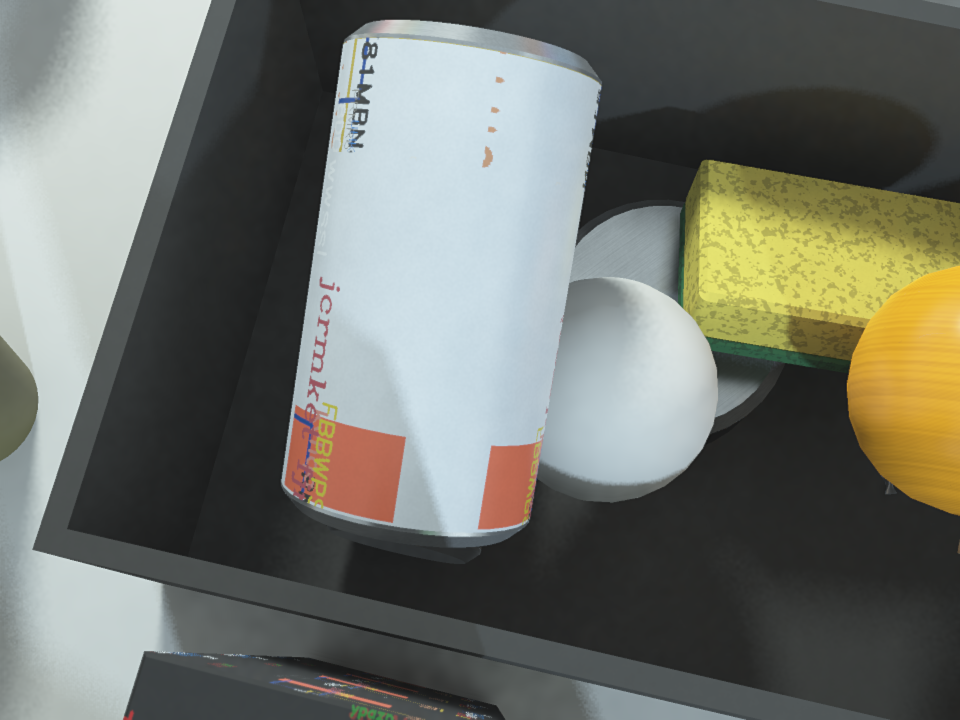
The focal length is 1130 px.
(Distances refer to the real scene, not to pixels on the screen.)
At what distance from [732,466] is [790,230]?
0.092 metres

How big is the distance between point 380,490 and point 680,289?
142mm

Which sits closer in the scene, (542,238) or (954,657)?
(542,238)

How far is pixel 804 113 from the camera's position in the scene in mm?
374

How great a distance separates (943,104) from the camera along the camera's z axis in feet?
1.151

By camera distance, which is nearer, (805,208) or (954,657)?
(805,208)

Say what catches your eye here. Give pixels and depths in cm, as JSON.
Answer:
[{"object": "can", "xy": [438, 282], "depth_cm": 26.0}]

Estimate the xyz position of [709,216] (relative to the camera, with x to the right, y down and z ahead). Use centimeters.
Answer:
(7.1, -4.4, 35.0)

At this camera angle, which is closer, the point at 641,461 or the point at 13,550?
the point at 641,461

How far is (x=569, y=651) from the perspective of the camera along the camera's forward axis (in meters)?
0.269

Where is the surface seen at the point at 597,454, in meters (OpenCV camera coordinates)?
(0.032, 0.026, 0.309)

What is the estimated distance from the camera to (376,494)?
0.872 ft

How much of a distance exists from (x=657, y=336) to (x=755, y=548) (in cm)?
11.9

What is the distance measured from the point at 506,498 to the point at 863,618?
6.87 inches

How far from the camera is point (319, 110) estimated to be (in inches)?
17.09

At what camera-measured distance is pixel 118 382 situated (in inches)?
11.36

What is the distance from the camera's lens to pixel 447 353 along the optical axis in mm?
262

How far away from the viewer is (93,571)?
1.283 ft
